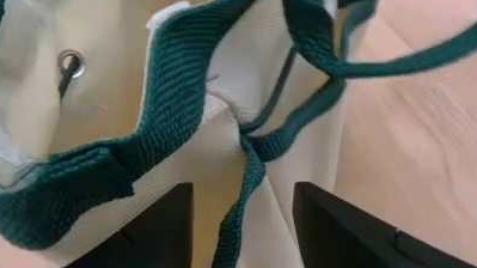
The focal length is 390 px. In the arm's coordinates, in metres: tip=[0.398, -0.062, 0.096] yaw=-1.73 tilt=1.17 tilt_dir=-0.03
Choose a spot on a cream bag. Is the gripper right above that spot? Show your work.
Cream bag: at (172, 23)
Where the gripper would land: (242, 197)
Offset right in the image ≈ -0.004 m
Offset up in the image ≈ 0.014 m
Image right, in the arm's axes = (cos(yaw), sin(yaw)) = (cos(-1.73), sin(-1.73)) = (-0.159, -0.987)
Image up, in the arm's axes = (-sin(yaw), cos(yaw)) = (0.987, -0.159)
Move = offset right · image right + offset up · image up = -0.004 · (-0.159, -0.987) + 0.014 · (0.987, -0.159) = (0.014, 0.002) m
Target = tip + move = (0.398, -0.062) + (0.014, 0.002) = (0.412, -0.060) m
Length of the move = √(0.014² + 0.002²) = 0.014 m
Lined up (within 0.02 m)? 0.014 < 0.02, so yes
